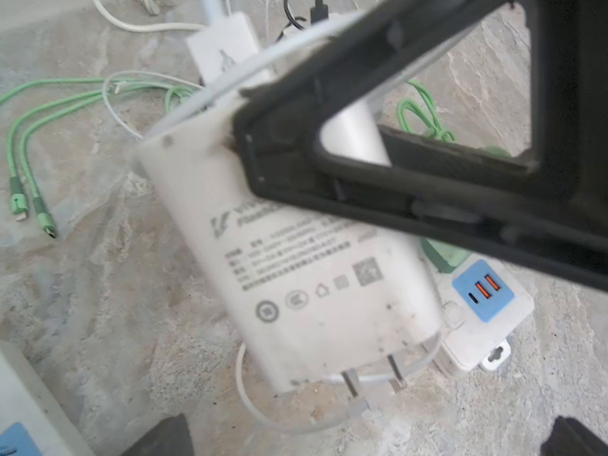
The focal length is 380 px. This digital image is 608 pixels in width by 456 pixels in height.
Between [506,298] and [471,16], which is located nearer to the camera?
[471,16]

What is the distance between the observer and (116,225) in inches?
12.48

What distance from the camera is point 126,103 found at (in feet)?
1.25

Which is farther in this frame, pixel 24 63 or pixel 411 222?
pixel 24 63

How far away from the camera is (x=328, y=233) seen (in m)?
0.08

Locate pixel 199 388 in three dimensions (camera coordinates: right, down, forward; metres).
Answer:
(-0.063, 0.094, 0.258)

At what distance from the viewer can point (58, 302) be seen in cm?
28.8

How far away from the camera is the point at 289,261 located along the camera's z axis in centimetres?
8.3

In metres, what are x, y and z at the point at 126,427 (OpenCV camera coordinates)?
(-0.101, 0.109, 0.249)

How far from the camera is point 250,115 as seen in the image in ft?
0.23

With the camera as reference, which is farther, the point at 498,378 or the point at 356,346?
the point at 498,378

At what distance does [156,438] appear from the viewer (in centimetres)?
9.1

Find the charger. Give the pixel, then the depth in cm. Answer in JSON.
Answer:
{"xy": [307, 269], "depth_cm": 8.3}

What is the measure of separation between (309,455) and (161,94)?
0.32 m

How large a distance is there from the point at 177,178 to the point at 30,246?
281 mm

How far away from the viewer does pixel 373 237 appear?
79 mm

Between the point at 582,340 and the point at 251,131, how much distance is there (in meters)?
0.31

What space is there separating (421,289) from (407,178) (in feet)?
0.09
